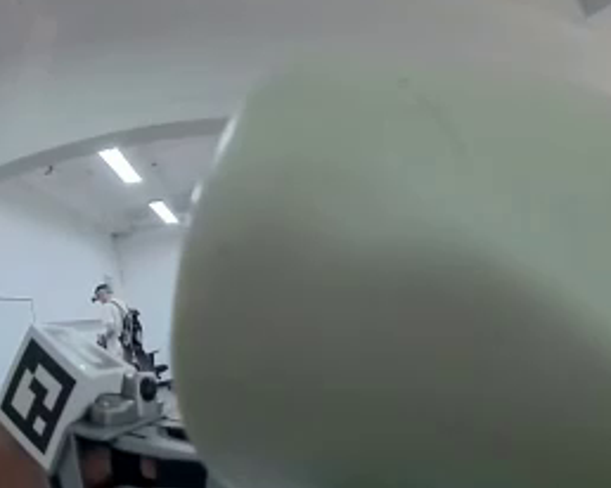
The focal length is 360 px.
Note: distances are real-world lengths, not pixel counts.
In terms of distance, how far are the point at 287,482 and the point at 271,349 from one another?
0.025 meters

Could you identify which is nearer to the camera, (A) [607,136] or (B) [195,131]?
(A) [607,136]

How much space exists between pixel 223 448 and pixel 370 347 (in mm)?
38

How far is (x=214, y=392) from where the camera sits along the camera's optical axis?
0.073 m

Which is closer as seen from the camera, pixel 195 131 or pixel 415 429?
pixel 415 429

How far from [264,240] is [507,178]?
0.047 m

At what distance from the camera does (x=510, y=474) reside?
43mm

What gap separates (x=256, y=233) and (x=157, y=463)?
0.201m

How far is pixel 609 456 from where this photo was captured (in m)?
0.036

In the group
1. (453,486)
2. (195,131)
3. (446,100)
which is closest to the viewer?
(453,486)

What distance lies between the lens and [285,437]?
6.4cm

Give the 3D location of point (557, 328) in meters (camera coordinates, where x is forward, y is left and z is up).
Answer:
(0.047, -0.040, -0.011)

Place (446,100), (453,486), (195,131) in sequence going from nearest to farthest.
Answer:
(453,486) → (446,100) → (195,131)

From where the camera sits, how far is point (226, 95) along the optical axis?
2.357 meters

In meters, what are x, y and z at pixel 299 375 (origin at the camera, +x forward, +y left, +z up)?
(0.065, 0.002, -0.023)

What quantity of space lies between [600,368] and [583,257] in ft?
0.065

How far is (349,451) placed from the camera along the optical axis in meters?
0.057

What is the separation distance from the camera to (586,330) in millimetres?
45

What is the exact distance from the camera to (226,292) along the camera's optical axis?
0.252ft

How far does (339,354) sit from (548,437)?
0.040 m

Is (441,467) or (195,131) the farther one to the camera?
(195,131)

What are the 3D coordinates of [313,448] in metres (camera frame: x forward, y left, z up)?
(0.061, 0.001, -0.036)

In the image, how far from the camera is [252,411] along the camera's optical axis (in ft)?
0.222
